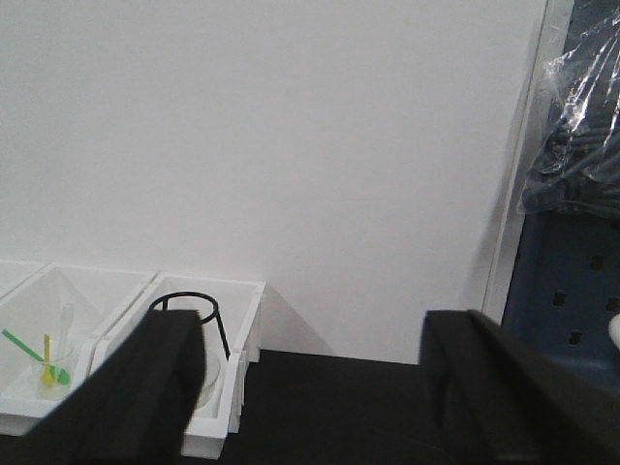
Could you estimate how far the spot at x=310, y=234 is from the camera? Round it. 67 cm
Of the spot at x=116, y=209 and the spot at x=565, y=156, which lies nearer to the camera? the spot at x=565, y=156
What is the depth value of the spot at x=21, y=25? Round it. 61 cm
